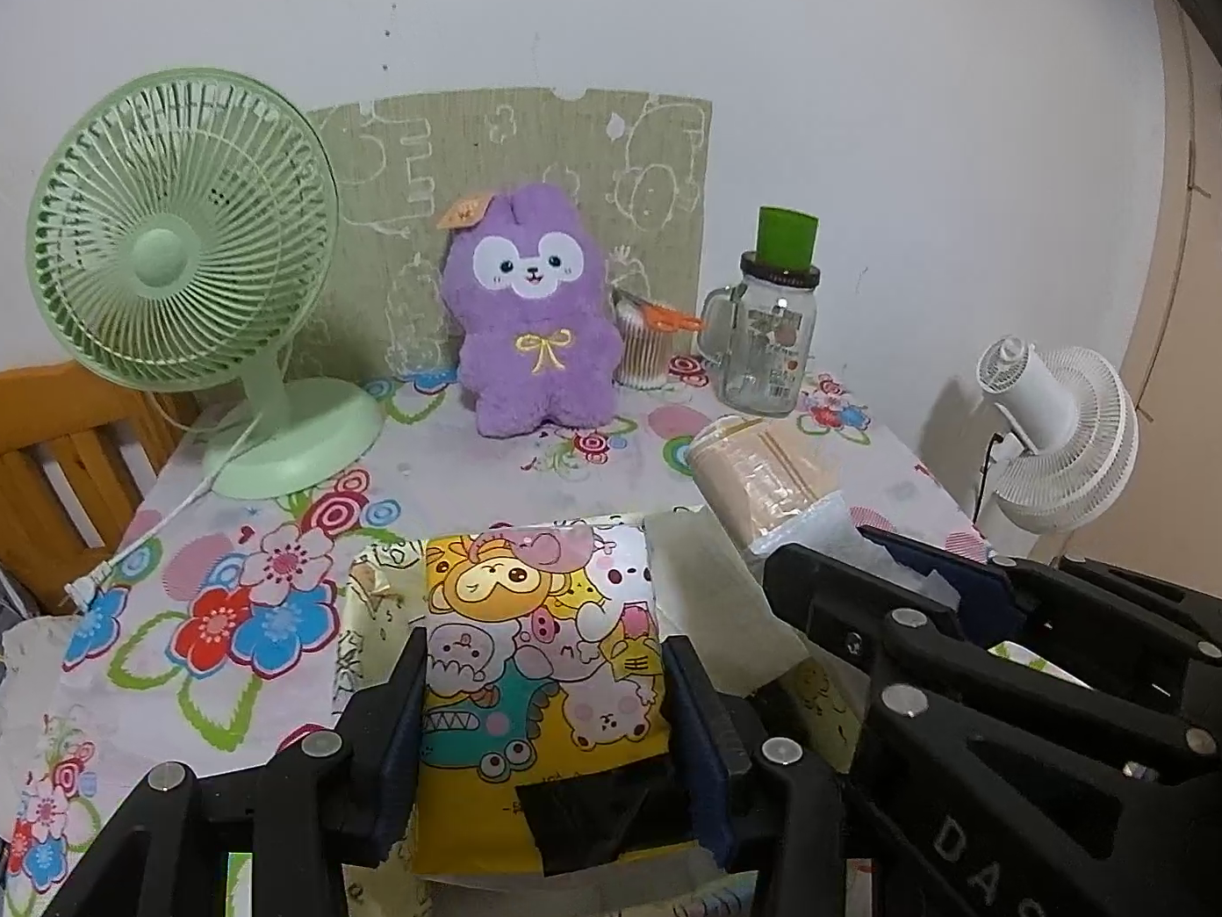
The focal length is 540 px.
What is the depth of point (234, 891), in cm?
17.1
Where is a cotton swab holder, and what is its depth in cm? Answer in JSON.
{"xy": [644, 347], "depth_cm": 48.0}
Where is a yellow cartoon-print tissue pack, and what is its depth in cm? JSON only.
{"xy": [539, 646], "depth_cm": 10.4}
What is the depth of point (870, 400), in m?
0.648
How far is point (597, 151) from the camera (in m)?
0.425
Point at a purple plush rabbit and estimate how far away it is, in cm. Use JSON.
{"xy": [535, 321], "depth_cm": 40.6}
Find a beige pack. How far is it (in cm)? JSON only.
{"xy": [767, 470], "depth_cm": 13.6}
